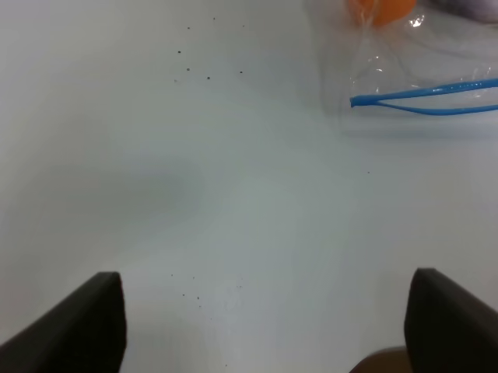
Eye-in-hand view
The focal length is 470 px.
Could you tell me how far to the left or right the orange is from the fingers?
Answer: That's 9.4 cm right.
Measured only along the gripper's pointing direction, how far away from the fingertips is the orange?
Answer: 27.4 cm more.
